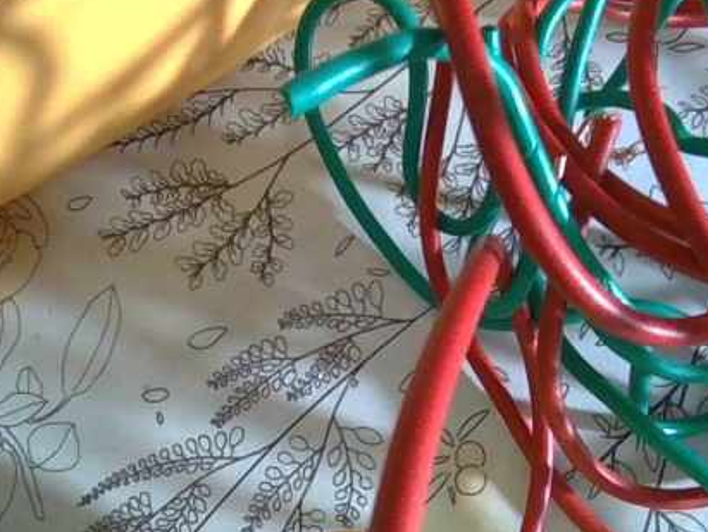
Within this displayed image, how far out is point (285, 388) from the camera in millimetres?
113

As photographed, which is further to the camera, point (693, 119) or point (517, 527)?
point (693, 119)

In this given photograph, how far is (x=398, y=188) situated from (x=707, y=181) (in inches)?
2.21

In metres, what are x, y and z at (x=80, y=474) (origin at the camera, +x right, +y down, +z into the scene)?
(-0.046, 0.035, 0.110)

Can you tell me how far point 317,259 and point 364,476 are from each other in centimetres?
3.9

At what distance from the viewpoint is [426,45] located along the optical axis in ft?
0.25

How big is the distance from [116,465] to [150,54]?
6.7 cm

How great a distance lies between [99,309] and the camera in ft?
0.39

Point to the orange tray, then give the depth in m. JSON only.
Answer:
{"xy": [2, 43], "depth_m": 0.086}

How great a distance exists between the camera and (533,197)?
6.6 centimetres

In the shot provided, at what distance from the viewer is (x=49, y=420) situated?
0.11 metres

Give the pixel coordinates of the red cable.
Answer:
[398,489]

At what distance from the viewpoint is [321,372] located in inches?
4.49

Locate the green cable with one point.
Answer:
(364, 61)

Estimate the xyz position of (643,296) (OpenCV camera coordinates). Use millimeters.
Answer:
(50, 5, 116)

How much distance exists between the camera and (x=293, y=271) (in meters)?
0.12

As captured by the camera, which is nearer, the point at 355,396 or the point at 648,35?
the point at 648,35

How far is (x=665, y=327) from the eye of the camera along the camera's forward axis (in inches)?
2.84

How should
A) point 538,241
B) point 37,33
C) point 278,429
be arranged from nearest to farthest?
point 538,241
point 37,33
point 278,429

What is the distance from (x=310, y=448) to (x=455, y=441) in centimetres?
2.4
